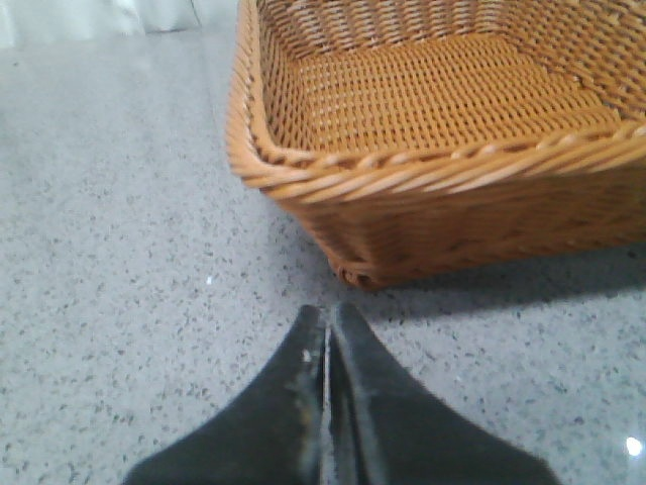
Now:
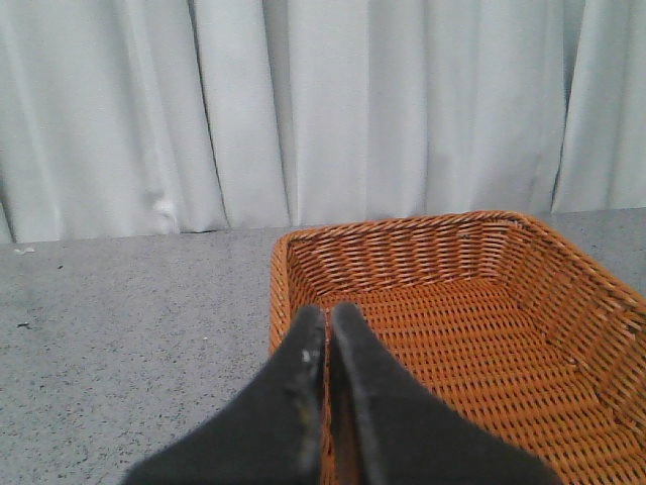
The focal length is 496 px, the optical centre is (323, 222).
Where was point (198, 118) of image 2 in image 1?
out of view
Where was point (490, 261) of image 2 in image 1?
[487, 14]
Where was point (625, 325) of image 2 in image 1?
[640, 19]
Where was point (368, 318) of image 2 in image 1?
[352, 70]
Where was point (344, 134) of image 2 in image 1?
out of view
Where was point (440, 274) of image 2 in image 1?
[433, 31]
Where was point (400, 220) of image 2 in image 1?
out of view
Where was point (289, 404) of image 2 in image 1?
on the gripper
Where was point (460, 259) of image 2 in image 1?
[455, 14]
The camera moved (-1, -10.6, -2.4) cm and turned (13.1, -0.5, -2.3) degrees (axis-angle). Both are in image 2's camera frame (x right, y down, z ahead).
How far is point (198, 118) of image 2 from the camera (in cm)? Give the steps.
In image 1: out of view, so can't triangulate
Depth ≈ 59.6 cm
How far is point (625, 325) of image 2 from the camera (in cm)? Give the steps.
In image 1: (640, 19)
Lens distortion: small
Corrected for the turn = (640, 19) rotated by (-13.1, 0.5, 2.3) degrees = (632, 153)
Parallax in y = 153 - 325 = -172 px
Pixels from centre = 153 - 222 = -69 px
Depth = (focal length · move down - pixels from centre · move ahead) / parallax = (496 · (-10.6) - (-69) · (-2.4)) / (-172) = (-5257.6 - 165.6) / (-172) = -5423.2 / (-172) = 31.5 cm
